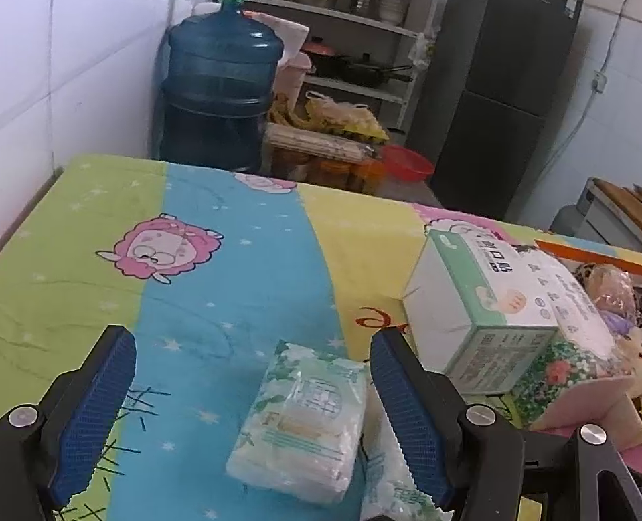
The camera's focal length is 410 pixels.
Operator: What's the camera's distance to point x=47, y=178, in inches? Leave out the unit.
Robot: 13.3
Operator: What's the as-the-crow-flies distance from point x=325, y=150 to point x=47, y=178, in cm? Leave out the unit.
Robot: 73.0
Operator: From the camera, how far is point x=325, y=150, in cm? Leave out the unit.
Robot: 98.4
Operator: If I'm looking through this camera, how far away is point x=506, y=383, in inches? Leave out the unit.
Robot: 9.6
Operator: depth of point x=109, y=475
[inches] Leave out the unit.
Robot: 6.0
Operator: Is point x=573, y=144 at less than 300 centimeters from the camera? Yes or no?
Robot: yes
